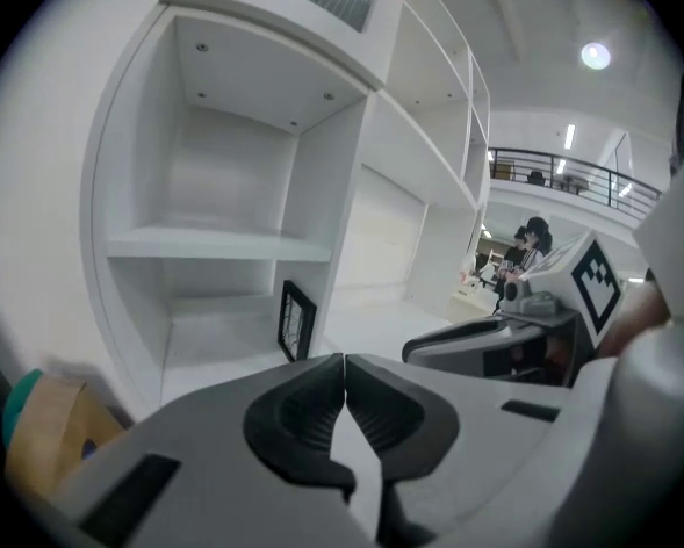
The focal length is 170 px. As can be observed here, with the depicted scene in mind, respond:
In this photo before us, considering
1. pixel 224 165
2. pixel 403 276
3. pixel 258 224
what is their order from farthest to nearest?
pixel 403 276
pixel 258 224
pixel 224 165

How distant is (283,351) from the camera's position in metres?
0.354

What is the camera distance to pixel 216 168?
0.289 meters

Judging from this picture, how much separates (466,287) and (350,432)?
1.524 m

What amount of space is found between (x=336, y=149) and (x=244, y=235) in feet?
0.624

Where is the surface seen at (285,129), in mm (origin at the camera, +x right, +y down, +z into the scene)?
(-129, -324, 315)

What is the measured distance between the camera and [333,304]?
0.603m

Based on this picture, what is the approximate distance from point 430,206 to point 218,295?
0.938 m

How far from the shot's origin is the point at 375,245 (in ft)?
2.163

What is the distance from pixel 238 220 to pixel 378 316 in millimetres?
559

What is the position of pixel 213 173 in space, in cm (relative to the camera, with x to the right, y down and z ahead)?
(-27.1, -20.9, 28.8)

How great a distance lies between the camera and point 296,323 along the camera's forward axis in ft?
1.013

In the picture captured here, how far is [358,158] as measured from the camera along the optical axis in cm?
21.0

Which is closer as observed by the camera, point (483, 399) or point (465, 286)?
point (483, 399)

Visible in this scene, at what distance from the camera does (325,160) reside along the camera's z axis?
0.258 meters

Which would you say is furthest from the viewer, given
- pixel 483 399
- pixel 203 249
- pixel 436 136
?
pixel 436 136

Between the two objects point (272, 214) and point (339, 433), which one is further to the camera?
point (272, 214)

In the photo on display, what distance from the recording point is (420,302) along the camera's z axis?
0.854 metres

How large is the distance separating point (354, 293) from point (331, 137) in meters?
0.513

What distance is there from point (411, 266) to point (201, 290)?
2.881 ft

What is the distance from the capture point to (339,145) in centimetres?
23.0

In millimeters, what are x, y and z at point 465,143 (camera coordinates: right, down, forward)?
(384, -409, 399)

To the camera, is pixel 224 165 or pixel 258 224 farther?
pixel 258 224
